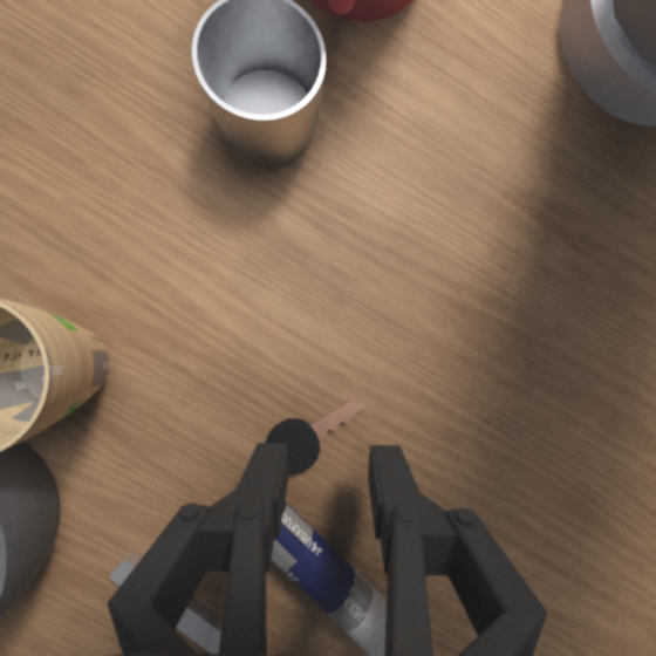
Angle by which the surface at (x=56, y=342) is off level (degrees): 86°
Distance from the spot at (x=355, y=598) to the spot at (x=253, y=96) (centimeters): 20.2 centimeters
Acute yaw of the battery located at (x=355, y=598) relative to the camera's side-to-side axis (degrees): 45°
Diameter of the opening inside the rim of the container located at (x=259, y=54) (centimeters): 4.0 centimeters
